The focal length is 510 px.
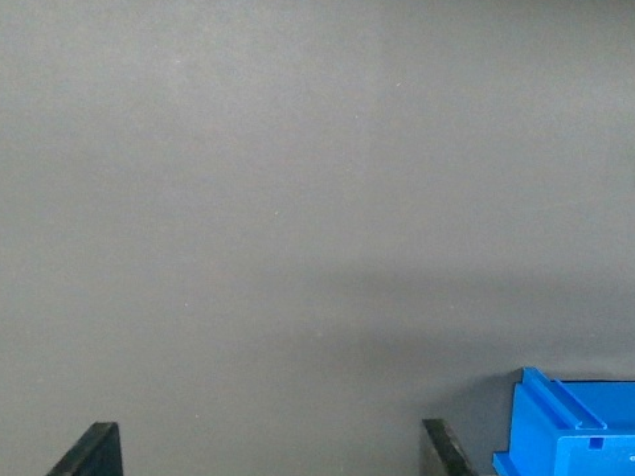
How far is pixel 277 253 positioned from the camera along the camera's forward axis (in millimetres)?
582

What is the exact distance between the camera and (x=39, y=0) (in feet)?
1.735

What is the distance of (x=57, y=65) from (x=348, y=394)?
493mm

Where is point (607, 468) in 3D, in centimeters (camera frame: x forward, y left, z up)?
(63.7, -36.6, -29.1)

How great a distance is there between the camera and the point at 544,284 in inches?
23.41

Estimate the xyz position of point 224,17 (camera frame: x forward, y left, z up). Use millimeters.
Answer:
(536, 97, 227)

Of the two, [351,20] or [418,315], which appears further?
[418,315]

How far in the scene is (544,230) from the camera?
0.583 metres

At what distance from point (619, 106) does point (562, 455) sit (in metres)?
0.368

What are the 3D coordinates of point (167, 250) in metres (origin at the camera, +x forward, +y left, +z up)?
(0.580, 0.171, -0.015)

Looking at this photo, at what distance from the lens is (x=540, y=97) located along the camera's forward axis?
0.557m

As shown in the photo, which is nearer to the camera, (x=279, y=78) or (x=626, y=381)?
(x=279, y=78)

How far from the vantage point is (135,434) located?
0.621m

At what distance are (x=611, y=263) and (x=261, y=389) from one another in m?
0.434

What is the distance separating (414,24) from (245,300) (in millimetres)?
350

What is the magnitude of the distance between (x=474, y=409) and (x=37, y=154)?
58.6cm

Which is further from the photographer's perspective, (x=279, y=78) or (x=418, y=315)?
(x=418, y=315)

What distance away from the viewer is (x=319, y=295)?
59.2cm

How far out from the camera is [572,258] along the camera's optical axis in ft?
1.936

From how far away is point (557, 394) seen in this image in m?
0.553

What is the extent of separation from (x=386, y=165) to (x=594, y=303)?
29.4cm
